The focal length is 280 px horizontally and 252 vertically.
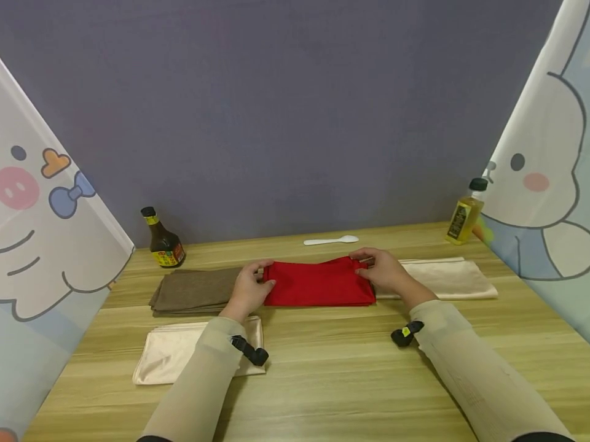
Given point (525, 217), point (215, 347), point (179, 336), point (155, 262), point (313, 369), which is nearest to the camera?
point (215, 347)

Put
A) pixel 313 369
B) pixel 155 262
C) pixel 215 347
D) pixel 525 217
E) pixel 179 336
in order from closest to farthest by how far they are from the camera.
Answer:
pixel 215 347 → pixel 313 369 → pixel 179 336 → pixel 525 217 → pixel 155 262

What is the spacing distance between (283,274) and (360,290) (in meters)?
0.18

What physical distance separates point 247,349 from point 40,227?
1.618 ft

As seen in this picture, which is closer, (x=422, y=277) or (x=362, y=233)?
(x=422, y=277)

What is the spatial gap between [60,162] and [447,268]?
36.22 inches

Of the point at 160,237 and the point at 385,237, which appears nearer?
the point at 160,237

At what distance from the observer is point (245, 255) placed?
757 mm

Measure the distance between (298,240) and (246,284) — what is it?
299 millimetres

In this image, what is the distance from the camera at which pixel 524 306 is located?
1.956 ft

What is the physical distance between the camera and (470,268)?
681 mm

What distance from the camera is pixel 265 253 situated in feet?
2.48

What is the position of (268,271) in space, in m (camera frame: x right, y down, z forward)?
(-0.066, 0.135, 0.663)

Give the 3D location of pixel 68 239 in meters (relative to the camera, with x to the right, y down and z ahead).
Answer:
(-0.511, 0.046, 0.586)

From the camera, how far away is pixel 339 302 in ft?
2.05

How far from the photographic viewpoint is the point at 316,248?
76.0 centimetres

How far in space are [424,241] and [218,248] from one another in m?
0.58

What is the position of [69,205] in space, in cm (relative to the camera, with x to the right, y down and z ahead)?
(-50.8, -3.8, 58.6)

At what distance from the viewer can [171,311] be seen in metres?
0.61

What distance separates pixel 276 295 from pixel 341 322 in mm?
154

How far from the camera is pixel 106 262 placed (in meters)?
0.70

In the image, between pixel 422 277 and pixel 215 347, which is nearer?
pixel 215 347

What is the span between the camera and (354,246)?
766mm
